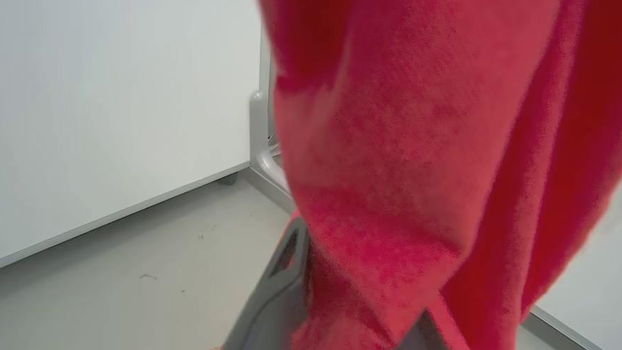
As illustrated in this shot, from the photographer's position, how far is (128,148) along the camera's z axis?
0.598 meters

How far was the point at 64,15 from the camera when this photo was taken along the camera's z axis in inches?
18.15

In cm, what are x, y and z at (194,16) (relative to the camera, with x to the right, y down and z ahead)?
(-18.6, -25.3, 60.1)

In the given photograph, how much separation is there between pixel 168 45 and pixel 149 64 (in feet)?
0.139

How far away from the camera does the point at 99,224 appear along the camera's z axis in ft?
1.980

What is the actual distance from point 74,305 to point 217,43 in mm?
483

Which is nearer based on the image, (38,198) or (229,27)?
(38,198)

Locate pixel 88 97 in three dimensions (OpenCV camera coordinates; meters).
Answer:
(-0.317, -0.110, 0.519)

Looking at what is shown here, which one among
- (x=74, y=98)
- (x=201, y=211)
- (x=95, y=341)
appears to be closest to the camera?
(x=95, y=341)

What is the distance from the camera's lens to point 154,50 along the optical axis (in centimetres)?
57.1

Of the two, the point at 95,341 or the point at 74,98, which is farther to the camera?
the point at 74,98

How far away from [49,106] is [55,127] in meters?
0.030

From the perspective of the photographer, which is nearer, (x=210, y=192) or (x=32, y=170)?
(x=32, y=170)

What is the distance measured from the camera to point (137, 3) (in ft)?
1.731

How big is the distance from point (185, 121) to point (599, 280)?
0.766 metres

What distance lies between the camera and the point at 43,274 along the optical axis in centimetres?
52.7

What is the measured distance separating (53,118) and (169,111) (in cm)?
17.7

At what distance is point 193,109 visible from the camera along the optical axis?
0.662m

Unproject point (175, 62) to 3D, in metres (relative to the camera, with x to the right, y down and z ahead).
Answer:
(-0.221, -0.183, 0.603)

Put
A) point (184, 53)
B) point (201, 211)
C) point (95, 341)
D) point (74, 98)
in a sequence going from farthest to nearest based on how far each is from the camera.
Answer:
point (201, 211) > point (184, 53) > point (74, 98) > point (95, 341)

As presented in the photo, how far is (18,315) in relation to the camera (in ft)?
1.517

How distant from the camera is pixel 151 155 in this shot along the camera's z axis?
0.633m

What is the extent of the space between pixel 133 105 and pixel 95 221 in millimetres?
209
